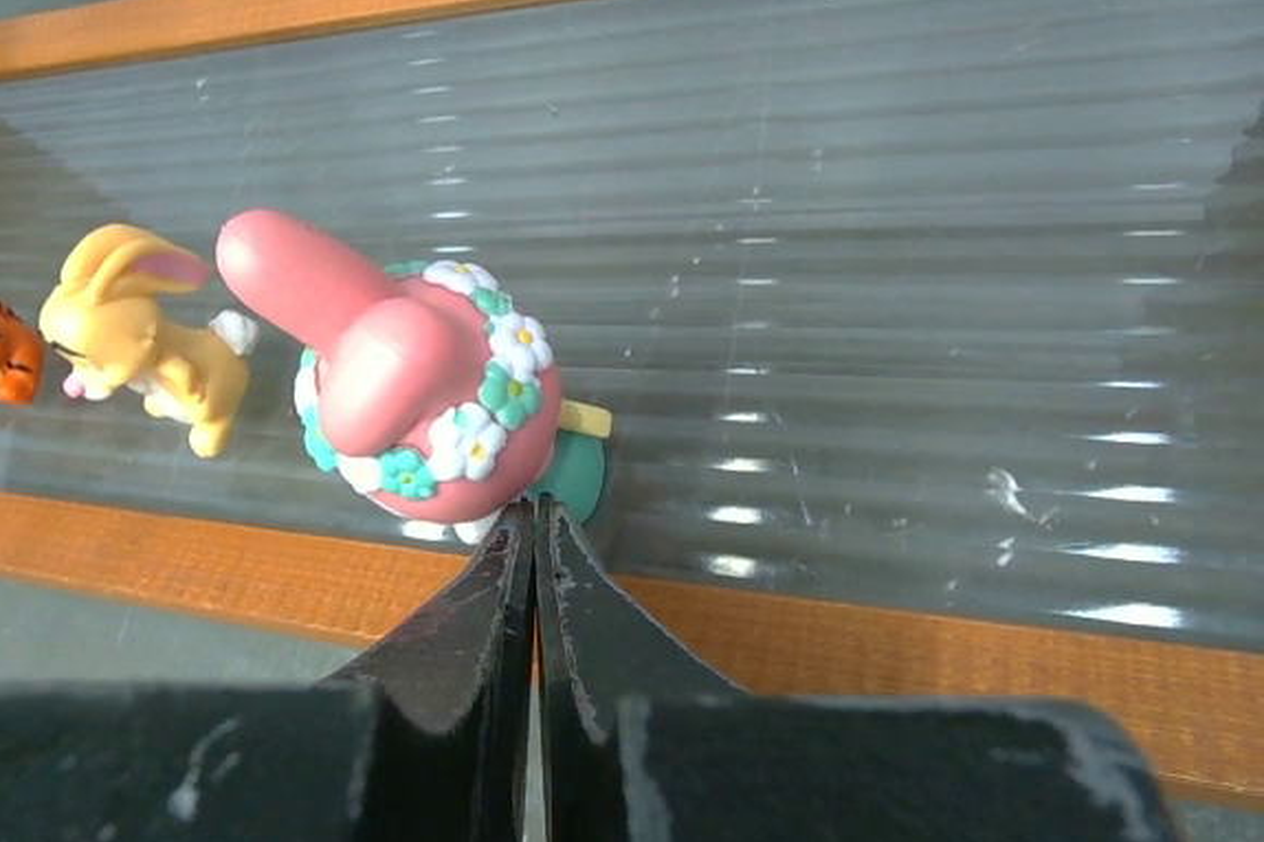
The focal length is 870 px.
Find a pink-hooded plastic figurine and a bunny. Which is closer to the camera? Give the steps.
Pink-hooded plastic figurine: pixel (431, 401), depth: about 11.9 cm
Bunny: pixel (100, 319), depth: about 17.4 cm
Depths: 11.9 < 17.4
Closer: pink-hooded plastic figurine
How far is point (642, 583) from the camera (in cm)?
15.6
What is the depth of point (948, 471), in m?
0.162
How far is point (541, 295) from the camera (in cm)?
20.9
